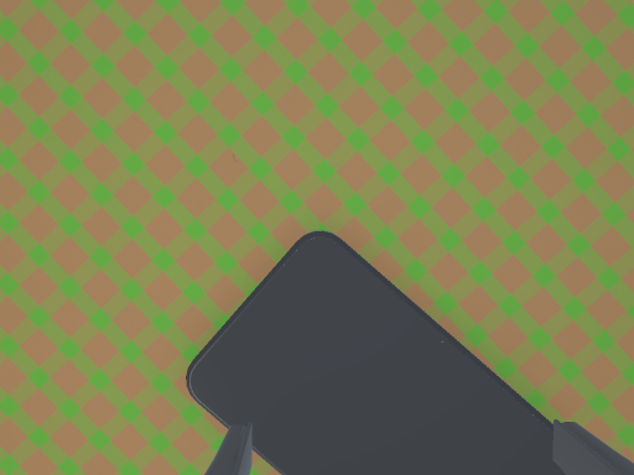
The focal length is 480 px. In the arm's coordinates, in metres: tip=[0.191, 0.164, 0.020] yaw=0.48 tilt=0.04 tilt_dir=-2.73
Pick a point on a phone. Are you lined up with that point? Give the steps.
Phone: at (360, 379)
Going straight down, the gripper lands at: (381, 375)
Gap right in the image ≈ -0.006 m
Gap up in the image ≈ -0.001 m
Image right, in the arm's axes = (cos(yaw), sin(yaw)) = (cos(0.48), sin(0.48)) = (0.887, 0.462)
Image up, in the arm's axes = (-sin(yaw), cos(yaw)) = (-0.462, 0.887)
Move = gap right × image right + gap up × image up = -0.006 × (0.887, 0.462) + (-0.001) × (-0.462, 0.887) = (-0.005, -0.004) m
Target = tip + move = (0.191, 0.164) + (-0.005, -0.004) = (0.186, 0.160) m
Length of the move = √((-0.005)² + (-0.004)²) = 0.006 m
Lined up (within 0.02 m)? 0.006 < 0.02, so yes
